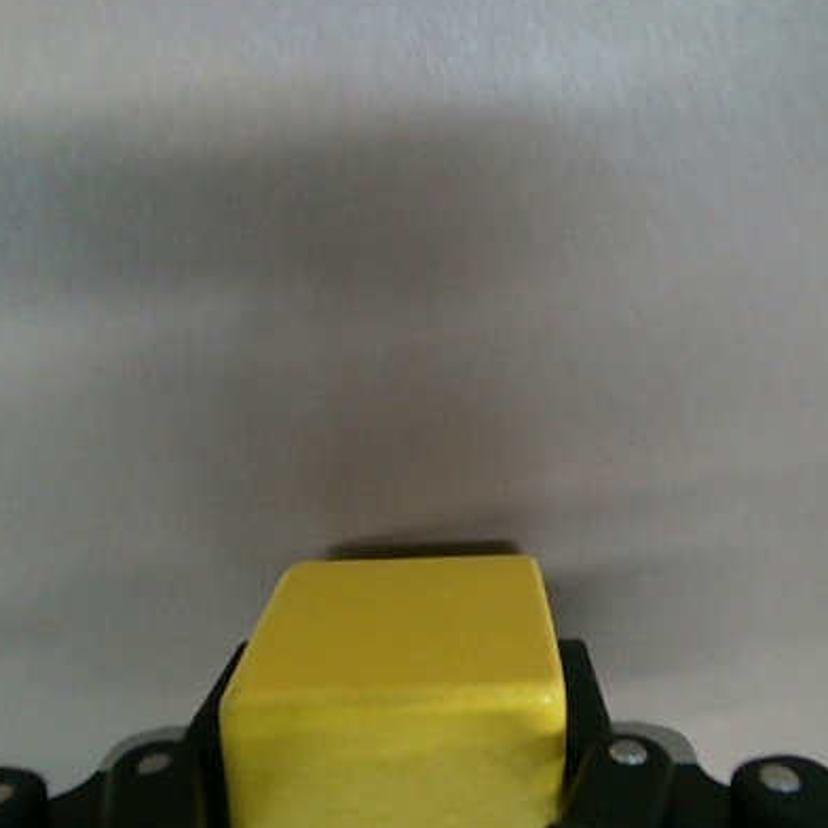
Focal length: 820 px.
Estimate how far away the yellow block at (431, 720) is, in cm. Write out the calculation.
Physical size ≈ 4.7 cm
Endpoints: (222, 720), (565, 720)
Apparent size = 565 - 222 = 343 px
Distance = focal length · physical size / apparent size = 820 · 4.7 / 343 = 11.2 cm
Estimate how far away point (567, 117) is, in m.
0.14
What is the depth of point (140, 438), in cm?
15.7
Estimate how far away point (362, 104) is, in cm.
14.1
